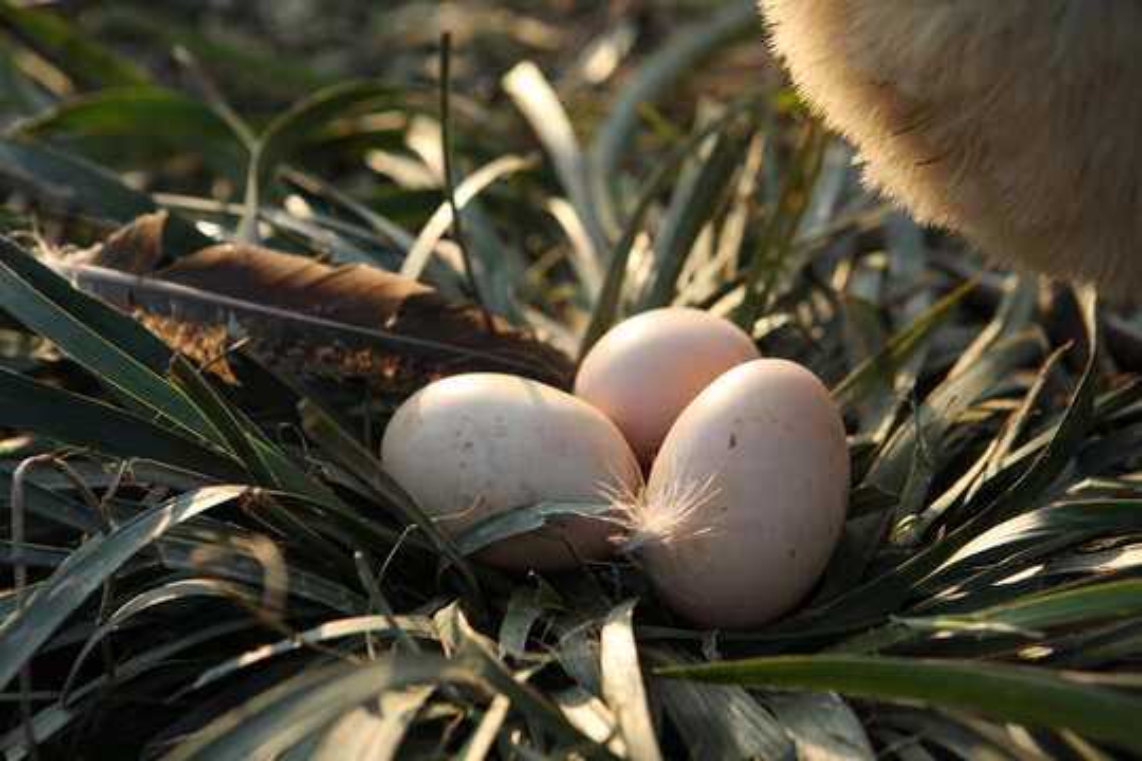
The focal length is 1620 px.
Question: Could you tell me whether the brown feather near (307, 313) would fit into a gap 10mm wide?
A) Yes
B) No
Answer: B

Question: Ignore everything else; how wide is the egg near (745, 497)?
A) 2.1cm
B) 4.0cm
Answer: B

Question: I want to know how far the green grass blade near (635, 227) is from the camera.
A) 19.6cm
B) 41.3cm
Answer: B

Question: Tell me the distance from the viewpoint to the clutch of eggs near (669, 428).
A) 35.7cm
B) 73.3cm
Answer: A

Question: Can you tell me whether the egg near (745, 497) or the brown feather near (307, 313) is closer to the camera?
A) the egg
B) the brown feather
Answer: A

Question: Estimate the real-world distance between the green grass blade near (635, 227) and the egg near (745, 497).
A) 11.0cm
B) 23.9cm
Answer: A

